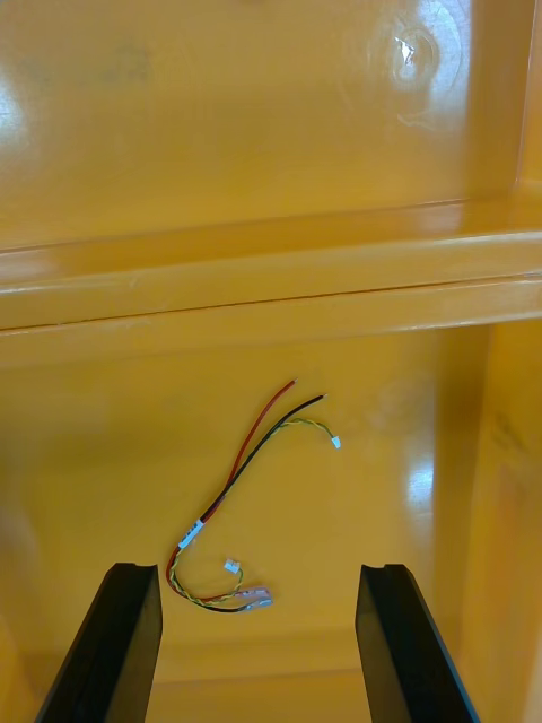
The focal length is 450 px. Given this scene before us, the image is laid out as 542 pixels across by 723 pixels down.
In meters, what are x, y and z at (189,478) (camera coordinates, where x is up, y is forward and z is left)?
(-0.065, 0.247, 0.040)

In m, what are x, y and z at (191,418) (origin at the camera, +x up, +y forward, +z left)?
(-0.030, 0.233, 0.037)

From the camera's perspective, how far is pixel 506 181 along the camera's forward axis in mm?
191

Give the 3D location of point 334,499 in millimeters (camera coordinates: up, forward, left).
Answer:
(-79, 255, -42)

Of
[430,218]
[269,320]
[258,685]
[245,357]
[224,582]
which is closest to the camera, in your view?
[269,320]

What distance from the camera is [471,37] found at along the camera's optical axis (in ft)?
0.562

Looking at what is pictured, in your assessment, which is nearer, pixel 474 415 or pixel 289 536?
pixel 474 415

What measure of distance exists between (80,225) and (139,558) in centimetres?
19.4

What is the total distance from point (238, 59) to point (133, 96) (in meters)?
0.044

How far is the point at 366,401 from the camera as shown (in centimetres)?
23.1

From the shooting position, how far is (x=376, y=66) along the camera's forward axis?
17.5 cm

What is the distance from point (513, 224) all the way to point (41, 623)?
13.58 inches

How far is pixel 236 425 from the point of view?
0.235 m

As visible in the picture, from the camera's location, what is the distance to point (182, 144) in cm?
18.4

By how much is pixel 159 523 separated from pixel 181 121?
0.209 m

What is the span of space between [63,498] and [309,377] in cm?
15.6

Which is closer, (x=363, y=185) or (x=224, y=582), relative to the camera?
(x=363, y=185)

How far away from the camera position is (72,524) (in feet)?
0.849

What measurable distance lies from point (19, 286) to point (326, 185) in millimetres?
128

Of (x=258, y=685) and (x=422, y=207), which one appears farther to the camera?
(x=258, y=685)

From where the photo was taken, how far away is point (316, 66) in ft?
0.572

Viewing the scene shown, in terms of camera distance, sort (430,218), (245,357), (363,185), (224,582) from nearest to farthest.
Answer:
(430,218) → (363,185) → (245,357) → (224,582)

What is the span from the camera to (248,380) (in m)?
0.226
